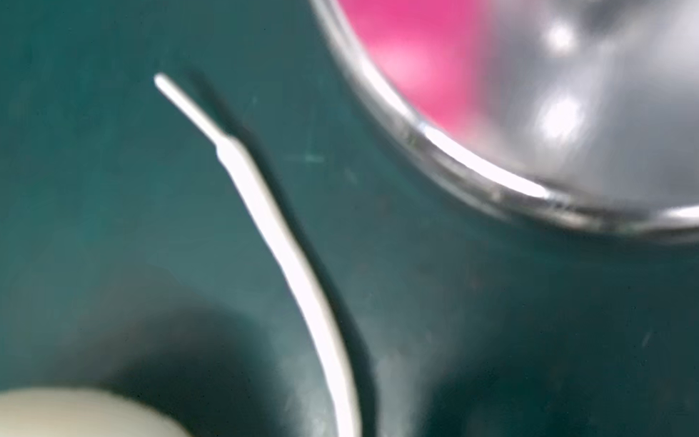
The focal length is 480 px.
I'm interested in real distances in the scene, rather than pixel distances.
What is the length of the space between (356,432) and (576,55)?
9.1 centimetres

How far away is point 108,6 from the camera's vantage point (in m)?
0.147

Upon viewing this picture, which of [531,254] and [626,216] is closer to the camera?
[626,216]

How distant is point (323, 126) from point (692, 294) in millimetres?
96

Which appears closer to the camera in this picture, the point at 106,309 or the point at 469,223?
the point at 469,223

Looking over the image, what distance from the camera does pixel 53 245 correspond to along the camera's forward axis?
147 millimetres

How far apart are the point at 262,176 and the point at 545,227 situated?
0.233ft

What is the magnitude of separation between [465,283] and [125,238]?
0.087m

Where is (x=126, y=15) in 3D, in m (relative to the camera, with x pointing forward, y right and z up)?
(0.145, -0.054, 0.049)

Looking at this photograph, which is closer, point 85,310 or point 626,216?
point 626,216

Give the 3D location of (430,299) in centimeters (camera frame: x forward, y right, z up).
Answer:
(11.3, 2.0, -1.8)

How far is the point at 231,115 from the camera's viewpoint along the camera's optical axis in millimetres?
133

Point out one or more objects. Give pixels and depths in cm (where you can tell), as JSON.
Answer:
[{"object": "chrome stand", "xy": [670, 28], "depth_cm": 8.2}, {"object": "lace", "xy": [284, 251]}]

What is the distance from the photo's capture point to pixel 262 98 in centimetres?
13.1

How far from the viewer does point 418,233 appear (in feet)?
0.378

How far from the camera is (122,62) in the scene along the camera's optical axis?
144 millimetres

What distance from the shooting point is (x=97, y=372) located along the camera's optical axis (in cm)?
14.0

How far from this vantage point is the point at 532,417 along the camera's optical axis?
103mm
